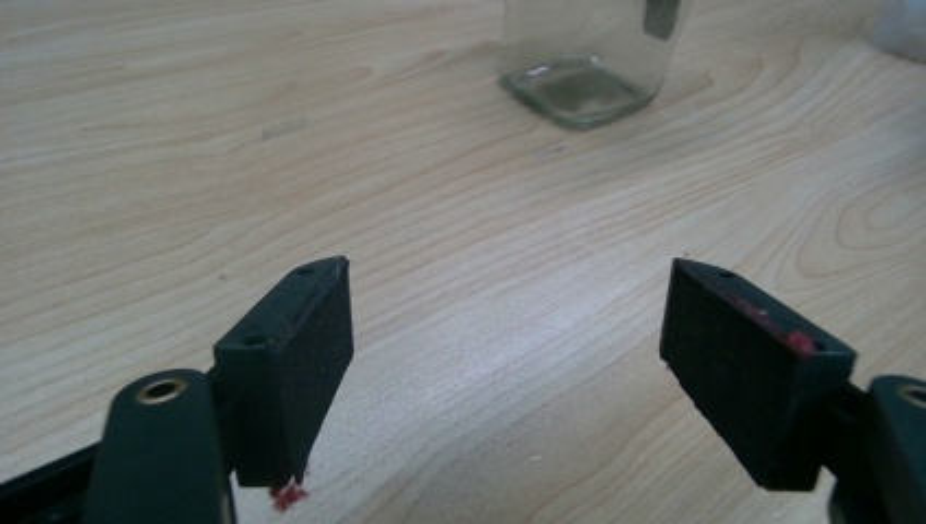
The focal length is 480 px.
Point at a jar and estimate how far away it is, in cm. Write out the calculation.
Location: (571, 81)
Endpoints: (501, 64), (667, 64)
Size in pixels = 667 − 501 = 166 px
True size ≈ 9.1 cm
Depth = focal length × true size / size in pixels = 480 × 9.1 / 166 = 26.3 cm
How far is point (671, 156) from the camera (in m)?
0.227
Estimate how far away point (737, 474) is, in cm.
12.7
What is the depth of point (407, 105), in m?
0.244
